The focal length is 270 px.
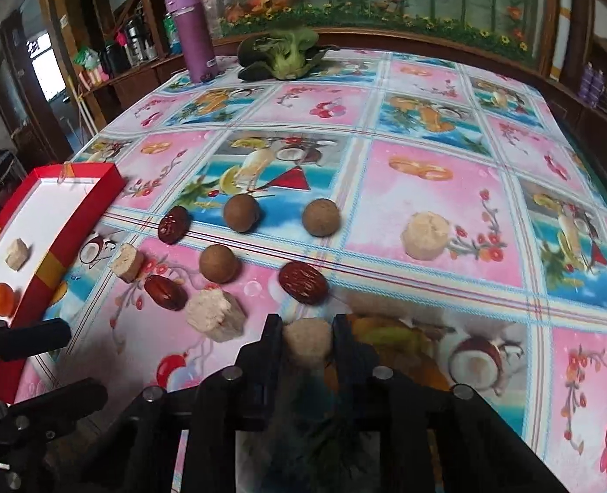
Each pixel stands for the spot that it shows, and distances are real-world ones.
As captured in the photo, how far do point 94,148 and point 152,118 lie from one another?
0.110m

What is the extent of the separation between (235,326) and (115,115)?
2318 mm

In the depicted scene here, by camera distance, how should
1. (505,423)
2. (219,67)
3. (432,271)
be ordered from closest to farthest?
(505,423)
(432,271)
(219,67)

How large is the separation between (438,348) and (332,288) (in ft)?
0.214

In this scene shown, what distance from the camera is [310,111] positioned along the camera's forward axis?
27.4 cm

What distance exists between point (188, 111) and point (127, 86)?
143.7 centimetres

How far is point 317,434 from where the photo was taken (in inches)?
3.79

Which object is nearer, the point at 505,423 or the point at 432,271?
the point at 505,423

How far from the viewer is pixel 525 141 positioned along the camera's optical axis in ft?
0.756

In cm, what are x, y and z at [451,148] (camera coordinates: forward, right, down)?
(21.6, 14.0, -9.4)

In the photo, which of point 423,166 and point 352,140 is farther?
point 352,140

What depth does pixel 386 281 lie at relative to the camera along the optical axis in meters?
0.141

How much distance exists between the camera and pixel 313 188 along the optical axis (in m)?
0.193

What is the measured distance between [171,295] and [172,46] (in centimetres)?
156.9

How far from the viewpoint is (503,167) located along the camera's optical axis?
0.645 ft

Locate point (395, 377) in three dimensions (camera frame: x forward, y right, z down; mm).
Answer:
(75, 29, 42)

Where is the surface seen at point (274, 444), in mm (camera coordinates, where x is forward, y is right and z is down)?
(94, -13, 87)

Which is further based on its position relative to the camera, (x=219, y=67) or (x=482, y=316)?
(x=219, y=67)

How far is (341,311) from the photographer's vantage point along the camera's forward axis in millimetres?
133

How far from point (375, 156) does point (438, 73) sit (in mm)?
316

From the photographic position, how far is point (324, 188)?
0.628 ft

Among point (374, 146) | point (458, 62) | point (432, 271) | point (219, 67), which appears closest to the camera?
point (432, 271)

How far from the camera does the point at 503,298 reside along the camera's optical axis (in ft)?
0.408
